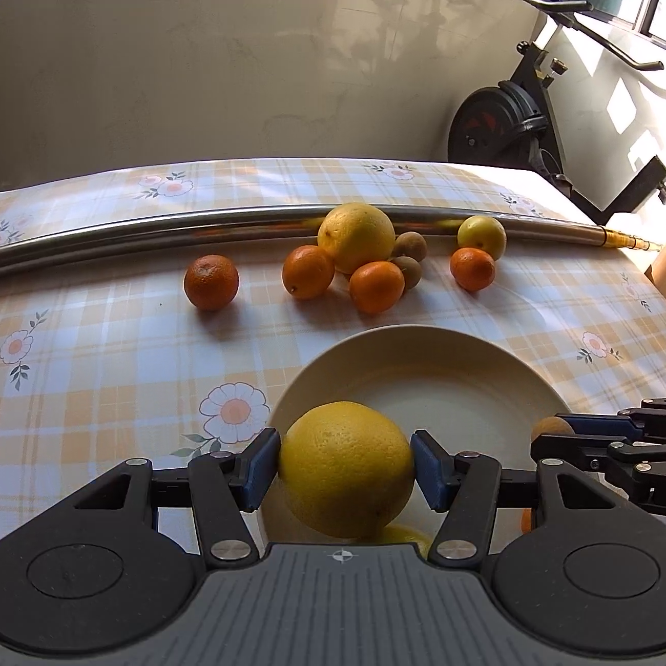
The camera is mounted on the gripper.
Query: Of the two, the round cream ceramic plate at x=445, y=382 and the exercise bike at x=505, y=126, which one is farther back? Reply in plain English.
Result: Of the round cream ceramic plate at x=445, y=382 and the exercise bike at x=505, y=126, the more remote from the camera is the exercise bike.
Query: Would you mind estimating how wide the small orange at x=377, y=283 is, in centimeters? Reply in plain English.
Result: The small orange at x=377, y=283 measures 4.0 centimeters across.
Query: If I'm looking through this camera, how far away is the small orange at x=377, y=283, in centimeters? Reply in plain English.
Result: The distance from the camera to the small orange at x=377, y=283 is 25.8 centimeters.
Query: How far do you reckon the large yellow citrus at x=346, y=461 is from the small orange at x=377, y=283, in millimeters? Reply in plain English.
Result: The vector from the large yellow citrus at x=346, y=461 to the small orange at x=377, y=283 has a length of 157 millimeters.
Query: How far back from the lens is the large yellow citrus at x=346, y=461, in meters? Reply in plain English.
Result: Along the camera's viewing axis, the large yellow citrus at x=346, y=461 is 0.126 meters out.
